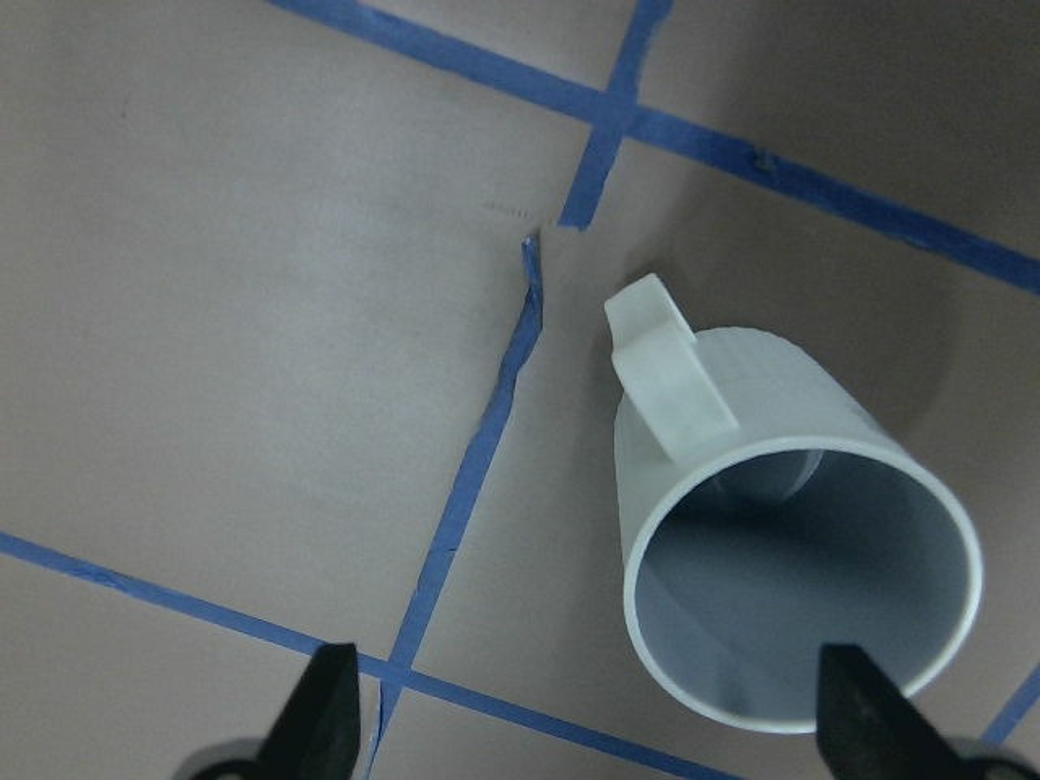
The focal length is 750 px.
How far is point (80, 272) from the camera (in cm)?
26.1
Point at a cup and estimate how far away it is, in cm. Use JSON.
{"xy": [785, 532], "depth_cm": 26.3}
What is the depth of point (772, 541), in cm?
26.1
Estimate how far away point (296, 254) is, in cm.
25.4
